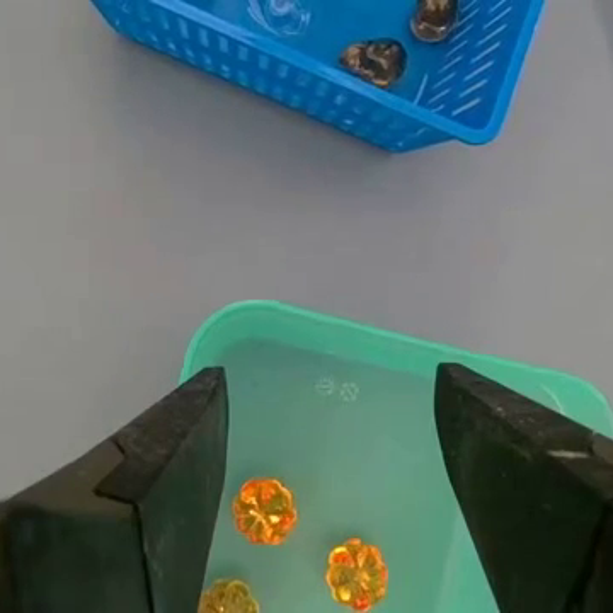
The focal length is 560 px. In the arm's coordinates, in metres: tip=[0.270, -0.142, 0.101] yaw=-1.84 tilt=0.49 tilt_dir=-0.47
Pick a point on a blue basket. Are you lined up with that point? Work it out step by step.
Blue basket: pixel (266, 43)
Where the gripper would land: (276, 390)
Offset right in the image ≈ -0.010 m
Offset up in the image ≈ 0.103 m
Image right, in the arm's axes = (cos(yaw), sin(yaw)) = (cos(-1.84), sin(-1.84)) = (-0.266, -0.964)
Image up, in the arm's axes = (-sin(yaw), cos(yaw)) = (0.964, -0.266)
Move = offset right × image right + offset up × image up = -0.010 × (-0.266, -0.964) + 0.103 × (0.964, -0.266) = (0.102, -0.018) m
Target = tip + move = (0.270, -0.142) + (0.102, -0.018) = (0.372, -0.160) m
Distance to move = √(0.102² + (-0.018)²) = 0.104 m
Lined up (within 0.02 m)? 0.104 ≥ 0.02, so no
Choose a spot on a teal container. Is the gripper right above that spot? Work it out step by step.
Teal container: pixel (331, 377)
Where the gripper would land: (276, 390)
Offset right in the image ≈ 0.021 m
Offset up in the image ≈ 0.005 m
Image right, in the arm's axes = (cos(yaw), sin(yaw)) = (cos(-1.84), sin(-1.84)) = (-0.266, -0.964)
Image up, in the arm's axes = (-sin(yaw), cos(yaw)) = (0.964, -0.266)
Move = offset right × image right + offset up × image up = 0.021 × (-0.266, -0.964) + 0.005 × (0.964, -0.266) = (-0.001, -0.022) m
Target = tip + move = (0.270, -0.142) + (-0.001, -0.022) = (0.269, -0.164) m
Distance to move = √((-0.001)² + (-0.022)²) = 0.022 m
Lined up (within 0.02 m)? 0.022 ≥ 0.02, so no
